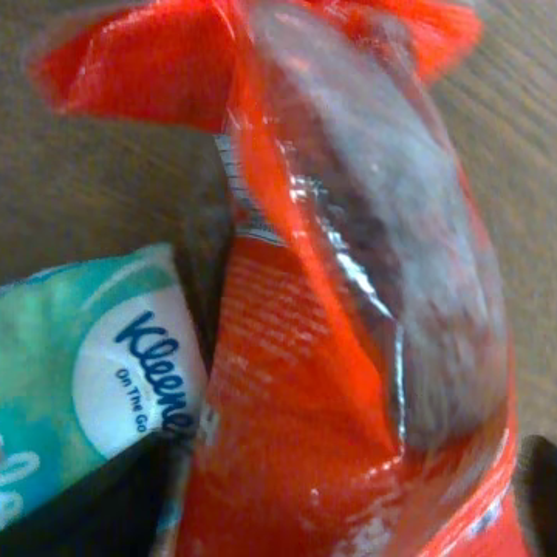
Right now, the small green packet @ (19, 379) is 5.8 cm from the gripper tips.
